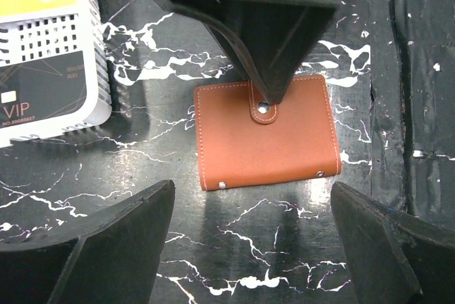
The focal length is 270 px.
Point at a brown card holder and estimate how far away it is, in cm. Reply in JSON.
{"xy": [274, 147], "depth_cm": 20.6}
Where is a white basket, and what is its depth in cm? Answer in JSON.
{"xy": [42, 38], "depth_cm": 23.1}
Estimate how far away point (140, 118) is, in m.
0.223
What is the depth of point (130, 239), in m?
0.098
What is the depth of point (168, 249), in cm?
20.6
